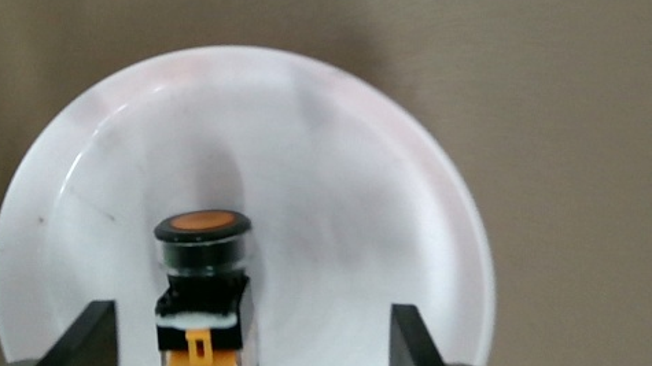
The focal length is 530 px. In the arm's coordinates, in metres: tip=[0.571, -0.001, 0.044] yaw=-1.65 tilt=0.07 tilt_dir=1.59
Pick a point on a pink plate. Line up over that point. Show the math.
Pink plate: pixel (400, 196)
Going straight down, the gripper lands at: (271, 272)
Offset right in the image ≈ 0.048 m
Offset up in the image ≈ 0.030 m
Image right, in the arm's axes = (cos(yaw), sin(yaw)) = (cos(-1.65), sin(-1.65)) = (-0.079, -0.997)
Image up, in the arm's axes = (-sin(yaw), cos(yaw)) = (0.997, -0.079)
Move = offset right × image right + offset up × image up = 0.048 × (-0.079, -0.997) + 0.030 × (0.997, -0.079) = (0.026, -0.050) m
Target = tip + move = (0.571, -0.001) + (0.026, -0.050) = (0.597, -0.051) m
Distance to move = √(0.026² + (-0.050)²) = 0.056 m
Lined up before moving (within 0.02 m)? 0.056 ≥ 0.02, so no
